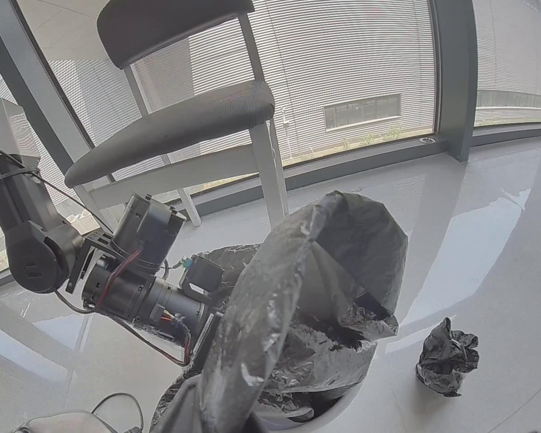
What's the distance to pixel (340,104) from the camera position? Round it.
87 centimetres
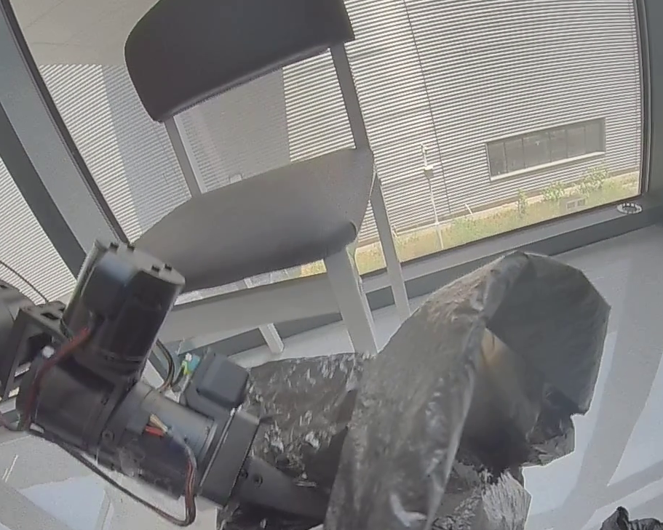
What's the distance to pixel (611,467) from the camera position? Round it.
43 centimetres
